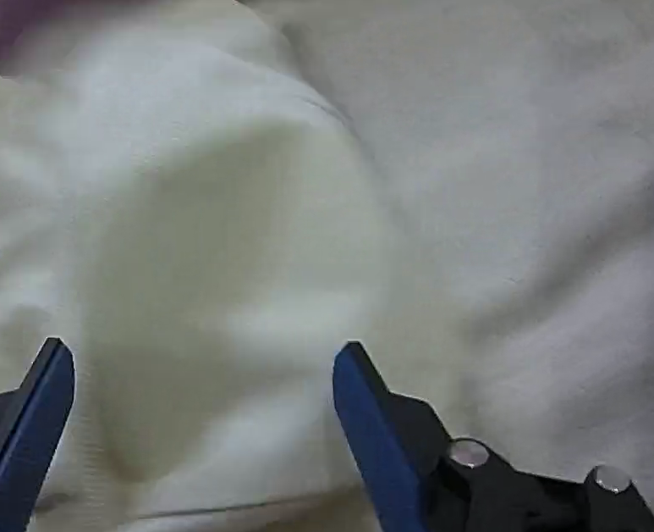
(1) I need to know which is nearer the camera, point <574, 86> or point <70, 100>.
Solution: point <574, 86>
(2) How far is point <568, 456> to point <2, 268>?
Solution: about 0.267 metres
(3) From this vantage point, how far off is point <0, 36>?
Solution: about 0.346 metres
